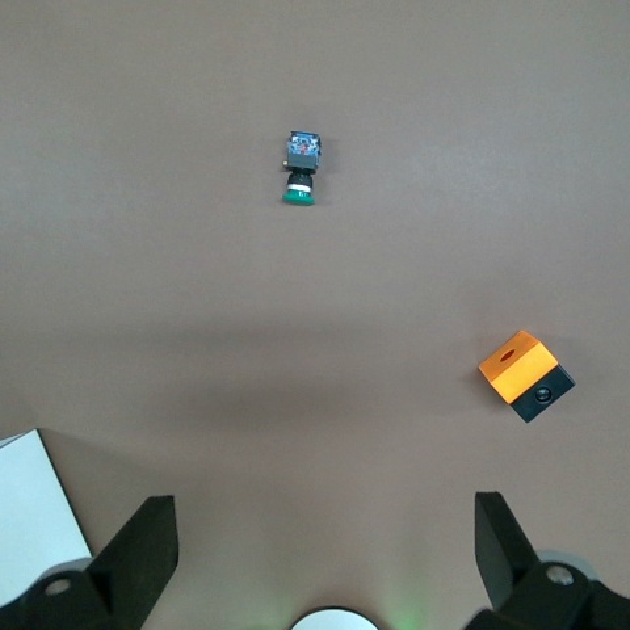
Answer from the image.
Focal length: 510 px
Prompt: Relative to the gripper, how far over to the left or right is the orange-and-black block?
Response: right 19.7 centimetres

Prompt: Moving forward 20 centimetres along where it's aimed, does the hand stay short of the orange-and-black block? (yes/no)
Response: yes

